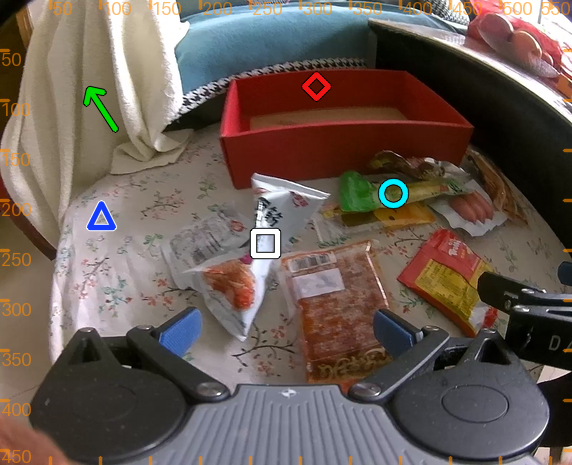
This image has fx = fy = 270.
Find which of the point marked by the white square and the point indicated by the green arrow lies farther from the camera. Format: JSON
{"value": "point indicated by the green arrow"}
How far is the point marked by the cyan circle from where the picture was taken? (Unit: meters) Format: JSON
{"value_m": 0.24}
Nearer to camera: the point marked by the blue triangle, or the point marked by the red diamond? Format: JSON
{"value": "point marked by the blue triangle"}
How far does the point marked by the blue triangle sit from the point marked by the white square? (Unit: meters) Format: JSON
{"value_m": 0.24}
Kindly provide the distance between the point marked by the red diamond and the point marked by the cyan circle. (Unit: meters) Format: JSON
{"value_m": 0.23}
